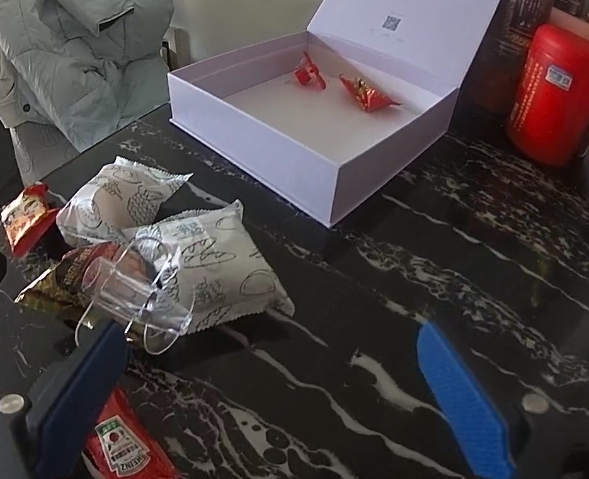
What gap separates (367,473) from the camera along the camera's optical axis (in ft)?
0.60

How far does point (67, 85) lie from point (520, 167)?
78.6cm

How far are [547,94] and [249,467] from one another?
440 millimetres

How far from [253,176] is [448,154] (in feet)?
0.70

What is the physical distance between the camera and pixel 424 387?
21.9cm

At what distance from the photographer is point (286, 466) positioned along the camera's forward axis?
185 mm

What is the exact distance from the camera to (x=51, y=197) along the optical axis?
0.31m

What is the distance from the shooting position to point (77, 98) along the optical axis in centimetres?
66.2

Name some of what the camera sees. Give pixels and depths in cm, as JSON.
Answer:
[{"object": "ketchup sachet", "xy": [131, 461], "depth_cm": 17.0}]

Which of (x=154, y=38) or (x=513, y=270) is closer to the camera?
(x=513, y=270)

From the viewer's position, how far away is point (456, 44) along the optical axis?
375mm

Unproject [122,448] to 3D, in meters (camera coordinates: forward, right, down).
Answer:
(0.173, -0.091, 0.115)

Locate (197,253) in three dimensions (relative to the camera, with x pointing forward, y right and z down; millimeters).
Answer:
(212, -54, 8)

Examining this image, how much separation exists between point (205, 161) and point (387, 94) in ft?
0.80

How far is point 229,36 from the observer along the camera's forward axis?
2.699ft

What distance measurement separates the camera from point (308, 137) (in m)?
0.38

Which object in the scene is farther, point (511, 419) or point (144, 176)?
point (144, 176)

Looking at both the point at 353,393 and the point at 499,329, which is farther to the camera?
the point at 499,329
